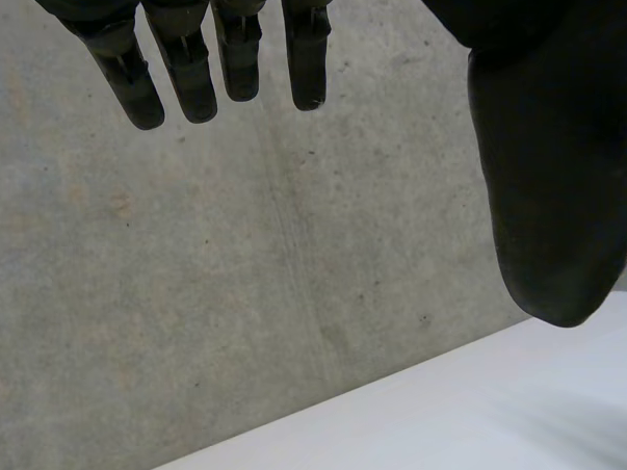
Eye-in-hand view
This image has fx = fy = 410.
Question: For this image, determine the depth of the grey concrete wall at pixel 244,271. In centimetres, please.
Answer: 68.5

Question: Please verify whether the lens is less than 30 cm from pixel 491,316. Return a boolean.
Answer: false

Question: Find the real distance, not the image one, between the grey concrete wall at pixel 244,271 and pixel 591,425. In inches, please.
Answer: 20.2

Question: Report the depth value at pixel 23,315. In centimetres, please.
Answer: 59.6

